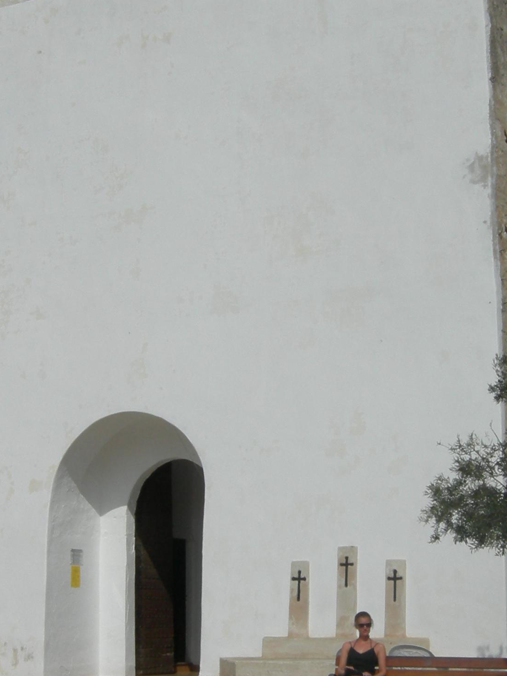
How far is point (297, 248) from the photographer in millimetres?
15313

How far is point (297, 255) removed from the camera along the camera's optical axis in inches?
602

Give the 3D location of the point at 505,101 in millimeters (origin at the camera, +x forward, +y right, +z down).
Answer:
(14956, 2721, -2547)

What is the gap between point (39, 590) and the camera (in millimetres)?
16310

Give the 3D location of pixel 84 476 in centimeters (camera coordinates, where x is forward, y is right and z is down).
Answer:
(1695, -207, 171)

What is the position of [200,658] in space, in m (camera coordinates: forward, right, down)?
(15.25, -0.59, 3.58)

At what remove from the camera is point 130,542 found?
677 inches

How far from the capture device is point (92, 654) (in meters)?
16.9

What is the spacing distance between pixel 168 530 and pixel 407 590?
16.5 ft

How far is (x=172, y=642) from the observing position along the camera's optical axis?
58.6ft

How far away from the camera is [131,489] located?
17120 millimetres

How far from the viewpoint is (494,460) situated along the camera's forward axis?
10377 mm

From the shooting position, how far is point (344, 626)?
14.2 meters
